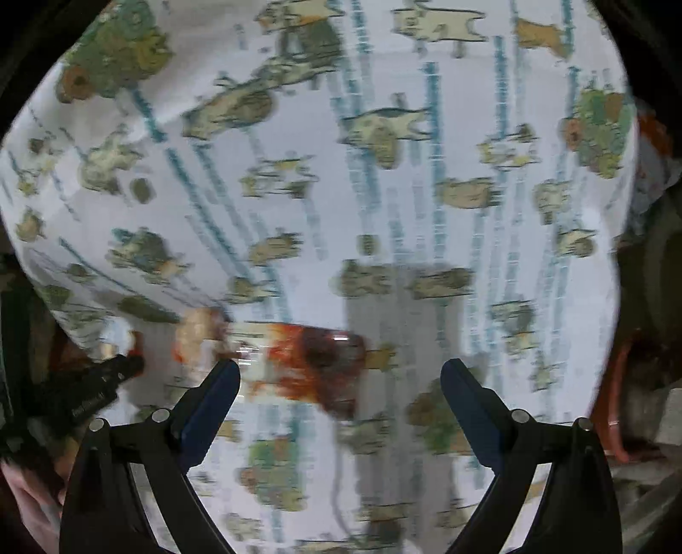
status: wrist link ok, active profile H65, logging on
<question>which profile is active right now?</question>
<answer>the active profile is H65.</answer>
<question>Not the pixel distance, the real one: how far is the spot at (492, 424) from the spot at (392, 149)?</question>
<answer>about 14.2cm</answer>
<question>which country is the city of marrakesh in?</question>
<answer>marrakesh is in morocco.</answer>
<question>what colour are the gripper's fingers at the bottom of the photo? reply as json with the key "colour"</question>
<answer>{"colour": "black"}</answer>
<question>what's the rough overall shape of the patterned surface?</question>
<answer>it looks roughly round, with curved edges.</answer>
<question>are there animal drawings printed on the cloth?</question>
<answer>yes, lots of them</answer>
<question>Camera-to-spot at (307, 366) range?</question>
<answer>about 20.6cm</answer>
